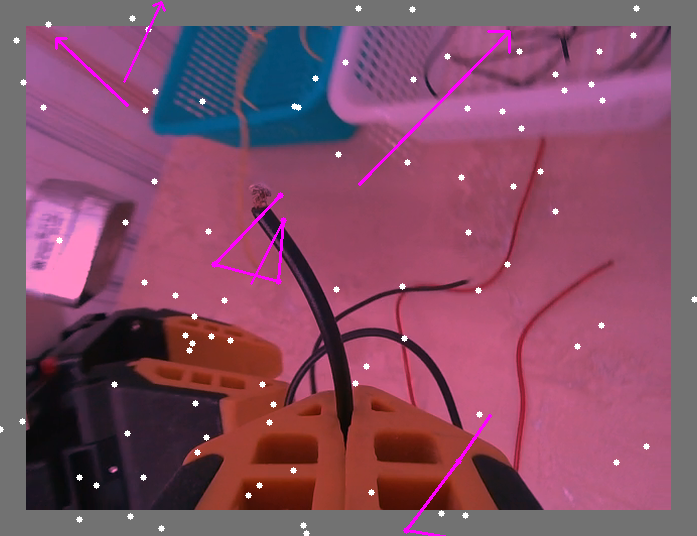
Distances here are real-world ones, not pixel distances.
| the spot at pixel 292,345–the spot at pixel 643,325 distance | 12 in. |
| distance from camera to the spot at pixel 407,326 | 14 in. |
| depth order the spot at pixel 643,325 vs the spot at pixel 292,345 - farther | The spot at pixel 292,345. |
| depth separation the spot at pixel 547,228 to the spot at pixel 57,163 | 10 in. |
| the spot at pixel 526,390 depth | 11 in. |
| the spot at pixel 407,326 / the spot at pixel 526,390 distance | 4 in. |
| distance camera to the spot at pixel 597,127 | 11 in. |
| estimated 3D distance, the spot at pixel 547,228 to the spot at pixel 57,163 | 25 in. |
